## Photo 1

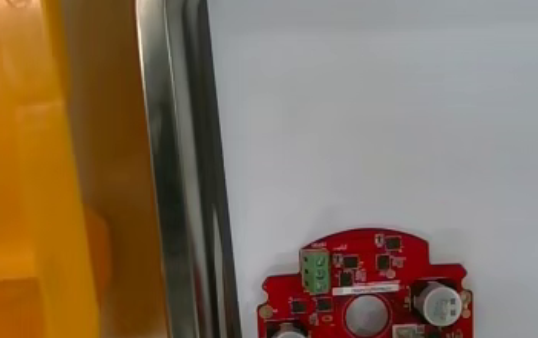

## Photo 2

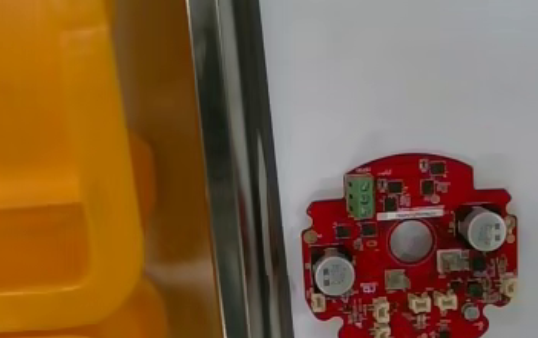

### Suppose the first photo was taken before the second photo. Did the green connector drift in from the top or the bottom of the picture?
The bottom

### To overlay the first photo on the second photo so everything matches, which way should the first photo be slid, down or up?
Up

